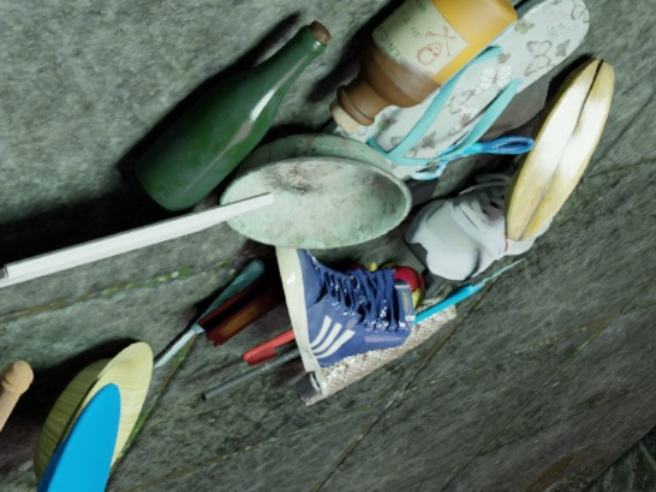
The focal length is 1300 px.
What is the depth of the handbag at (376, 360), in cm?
146.9
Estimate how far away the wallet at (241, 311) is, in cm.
126.7
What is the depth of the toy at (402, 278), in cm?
137.8
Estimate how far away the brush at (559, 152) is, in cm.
126.0
